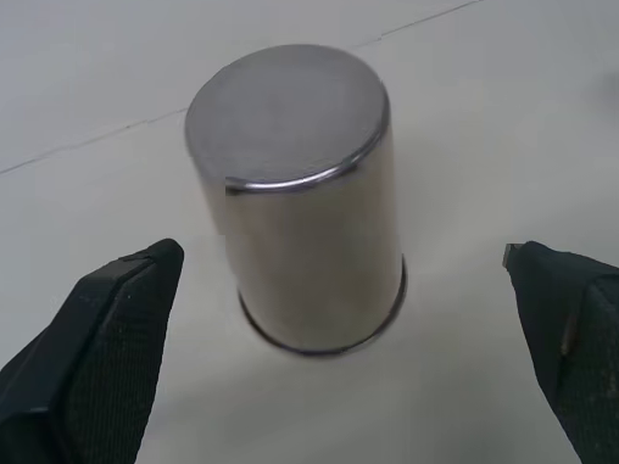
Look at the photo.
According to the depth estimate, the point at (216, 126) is 4.4 inches from the camera.
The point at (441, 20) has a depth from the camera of 9.2 inches.
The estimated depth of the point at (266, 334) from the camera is 6.2 inches.
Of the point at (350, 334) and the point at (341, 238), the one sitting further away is the point at (350, 334).
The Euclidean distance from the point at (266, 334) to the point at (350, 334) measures 1.1 inches.
